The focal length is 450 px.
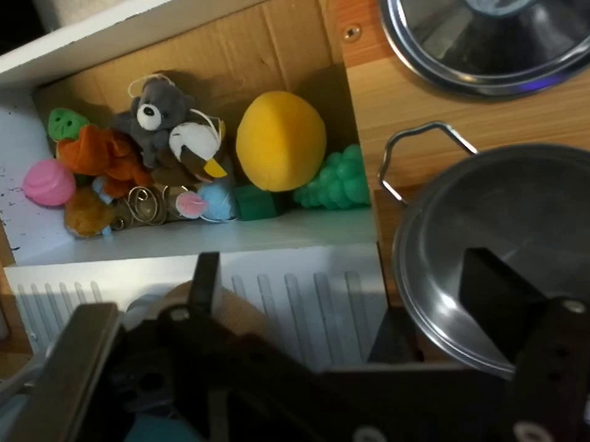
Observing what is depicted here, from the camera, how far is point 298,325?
0.301 m

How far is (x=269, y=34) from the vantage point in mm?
339

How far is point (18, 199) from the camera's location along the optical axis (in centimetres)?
40.3

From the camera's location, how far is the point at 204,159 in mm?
352

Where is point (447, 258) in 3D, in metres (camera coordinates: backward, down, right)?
(-0.231, 0.019, 0.076)

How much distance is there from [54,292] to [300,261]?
22.5cm

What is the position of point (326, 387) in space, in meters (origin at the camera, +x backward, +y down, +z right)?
(-0.079, 0.029, 0.005)

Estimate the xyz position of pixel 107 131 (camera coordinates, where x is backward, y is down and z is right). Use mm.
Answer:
(-374, -76, -159)

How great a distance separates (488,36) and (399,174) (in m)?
0.076

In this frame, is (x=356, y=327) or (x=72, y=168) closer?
(x=356, y=327)

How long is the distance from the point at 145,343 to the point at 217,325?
0.062 ft

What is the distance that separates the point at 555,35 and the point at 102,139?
0.320 m

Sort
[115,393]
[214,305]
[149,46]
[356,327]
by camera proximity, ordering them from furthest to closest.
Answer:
[149,46], [356,327], [214,305], [115,393]

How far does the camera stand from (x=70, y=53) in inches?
13.11

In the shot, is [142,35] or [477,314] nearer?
[477,314]

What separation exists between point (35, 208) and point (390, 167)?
13.48 inches

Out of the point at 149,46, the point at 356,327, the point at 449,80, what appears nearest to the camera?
the point at 449,80

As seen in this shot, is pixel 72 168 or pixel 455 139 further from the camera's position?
pixel 72 168

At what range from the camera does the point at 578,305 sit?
121mm

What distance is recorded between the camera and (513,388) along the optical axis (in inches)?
3.16

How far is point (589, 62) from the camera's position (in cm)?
19.8

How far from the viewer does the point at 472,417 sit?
3.32 inches

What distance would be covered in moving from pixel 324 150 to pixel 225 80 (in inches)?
3.89
